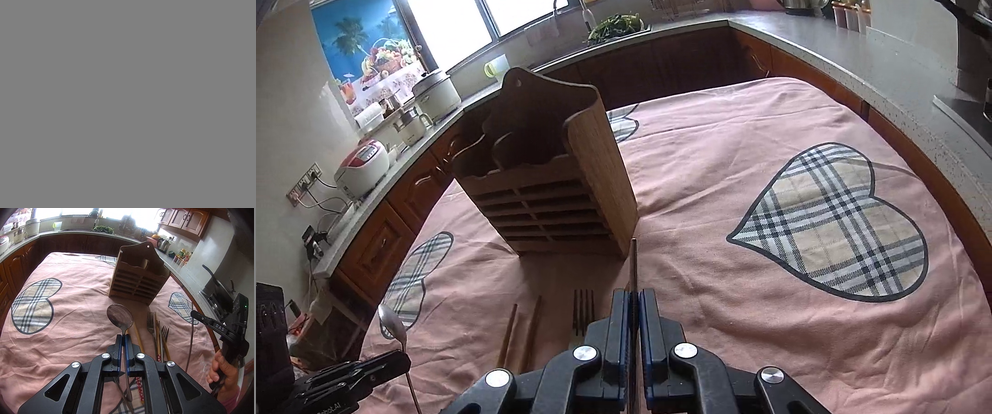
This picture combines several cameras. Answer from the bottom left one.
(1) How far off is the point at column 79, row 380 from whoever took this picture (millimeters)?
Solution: 52 mm
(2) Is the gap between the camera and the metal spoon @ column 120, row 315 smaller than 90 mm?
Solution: No
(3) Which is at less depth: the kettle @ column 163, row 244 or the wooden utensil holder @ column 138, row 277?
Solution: The wooden utensil holder
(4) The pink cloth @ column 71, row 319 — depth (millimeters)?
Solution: 201 mm
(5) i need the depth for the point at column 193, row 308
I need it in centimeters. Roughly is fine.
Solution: 43 cm
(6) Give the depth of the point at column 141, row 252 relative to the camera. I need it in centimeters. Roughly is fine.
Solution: 24 cm
